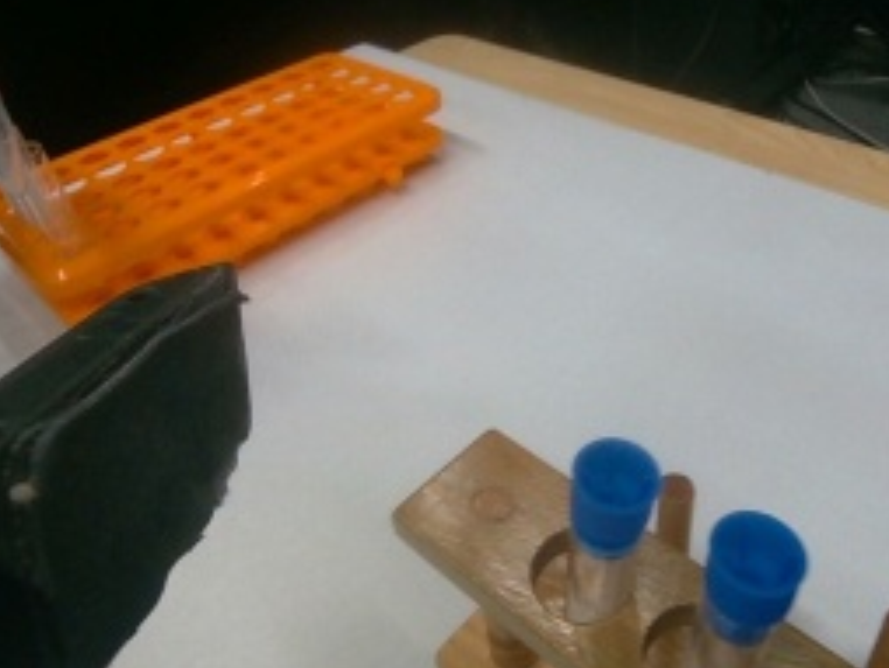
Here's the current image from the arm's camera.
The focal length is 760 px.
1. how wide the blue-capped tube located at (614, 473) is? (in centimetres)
1.3 centimetres
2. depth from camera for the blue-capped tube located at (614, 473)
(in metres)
0.138 metres
